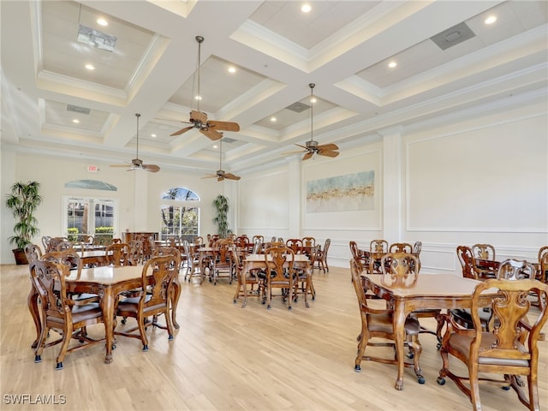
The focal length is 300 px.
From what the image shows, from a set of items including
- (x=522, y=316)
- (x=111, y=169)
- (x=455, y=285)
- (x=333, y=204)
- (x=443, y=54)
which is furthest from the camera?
(x=111, y=169)

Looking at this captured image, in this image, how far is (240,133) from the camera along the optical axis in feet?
30.3

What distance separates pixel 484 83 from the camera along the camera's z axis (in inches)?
232

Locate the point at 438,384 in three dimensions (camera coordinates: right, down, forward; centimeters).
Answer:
(141, 154, 253)

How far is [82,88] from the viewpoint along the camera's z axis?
669 cm

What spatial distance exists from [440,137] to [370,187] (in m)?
2.21

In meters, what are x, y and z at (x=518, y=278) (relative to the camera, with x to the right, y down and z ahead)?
(2.39, 0.71, 2.88)

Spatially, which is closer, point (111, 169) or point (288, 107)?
point (288, 107)

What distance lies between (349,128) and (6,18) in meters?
7.37

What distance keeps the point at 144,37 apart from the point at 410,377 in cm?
608

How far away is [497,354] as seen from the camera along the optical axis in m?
2.09

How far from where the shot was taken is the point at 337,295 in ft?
18.4

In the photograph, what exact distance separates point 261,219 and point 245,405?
10.6 m

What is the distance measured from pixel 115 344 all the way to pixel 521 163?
7.59 m

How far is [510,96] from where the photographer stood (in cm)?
597

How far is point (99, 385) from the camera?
2494 millimetres

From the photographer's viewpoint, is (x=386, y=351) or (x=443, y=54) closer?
(x=386, y=351)

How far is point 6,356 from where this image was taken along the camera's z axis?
302 cm

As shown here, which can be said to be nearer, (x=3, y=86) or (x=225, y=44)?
(x=225, y=44)

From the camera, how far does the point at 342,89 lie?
621 cm

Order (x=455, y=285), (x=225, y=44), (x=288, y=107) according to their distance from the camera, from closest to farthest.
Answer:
1. (x=455, y=285)
2. (x=225, y=44)
3. (x=288, y=107)

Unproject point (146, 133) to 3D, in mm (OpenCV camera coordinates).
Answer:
(-4322, -2459, 10039)

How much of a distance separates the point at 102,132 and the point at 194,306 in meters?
7.97
